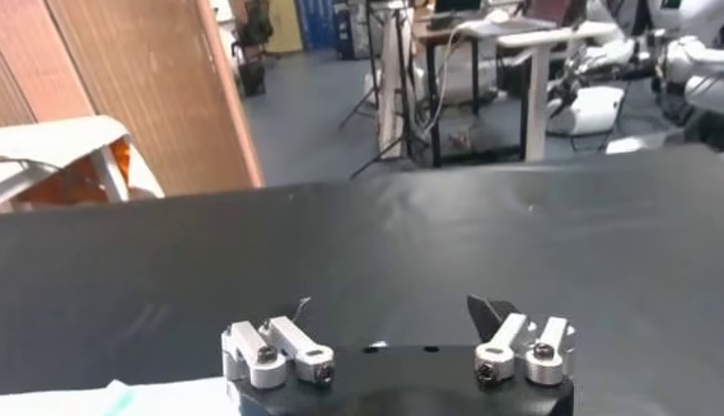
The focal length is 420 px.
From the lens, the point at <292, 153> is about 3.08 m away.
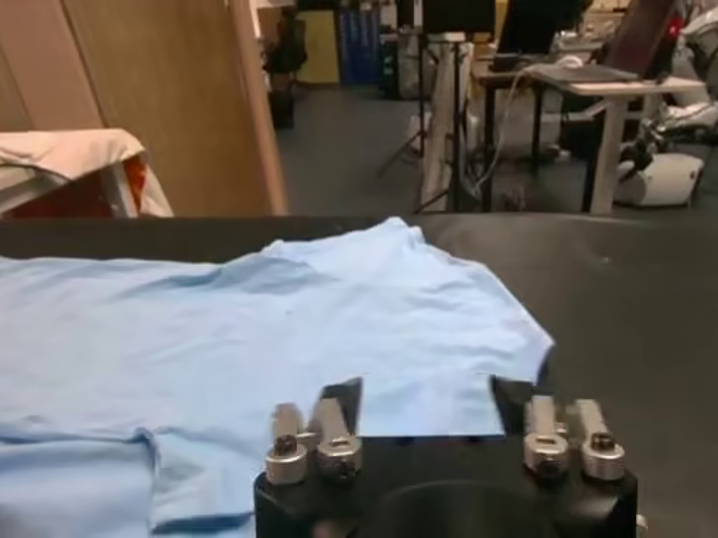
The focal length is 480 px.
From the lens, the point at <318, 22> is about 6.02 m away.
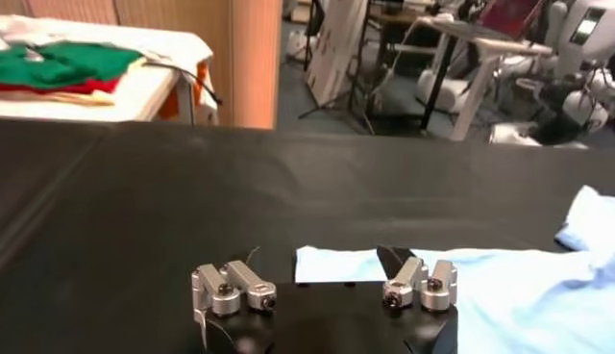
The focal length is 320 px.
From the lens, the point at <352, 204> is about 0.36 m away.
